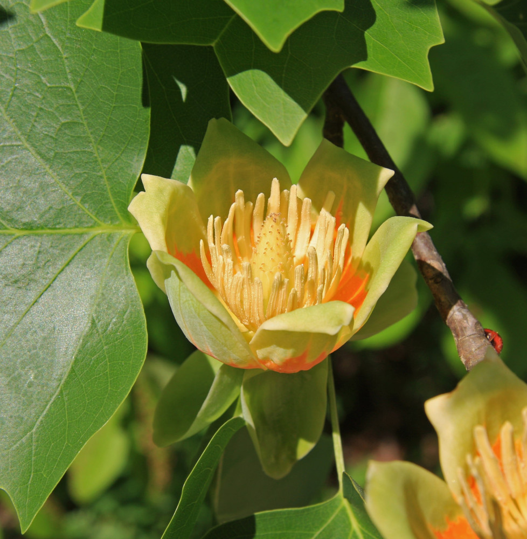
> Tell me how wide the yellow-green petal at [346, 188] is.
Approximately 0.021m.
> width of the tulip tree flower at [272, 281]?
Approximately 0.063m.
